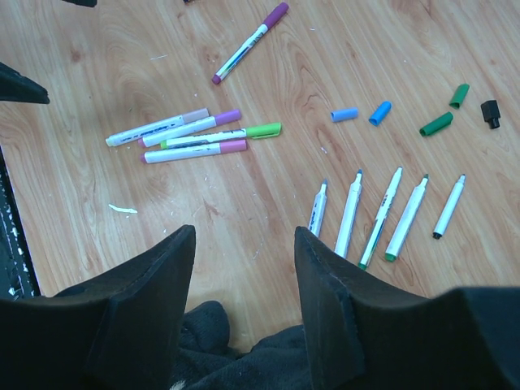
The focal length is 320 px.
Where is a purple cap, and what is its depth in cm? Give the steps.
Location: (228, 117)
Opposite edges: (215, 121), (241, 113)
Size in pixels = sqrt((241 - 215)**2 + (121 - 113)**2) = 27 px
True size ~ 3.2 cm
Distance from the camera = focal length * true size / size in pixels = 320 * 3.2 / 27 = 37.9 cm
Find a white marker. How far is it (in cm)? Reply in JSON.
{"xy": [456, 194], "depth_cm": 36.0}
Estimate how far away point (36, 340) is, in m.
0.047
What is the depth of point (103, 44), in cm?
40.0
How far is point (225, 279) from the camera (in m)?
0.344
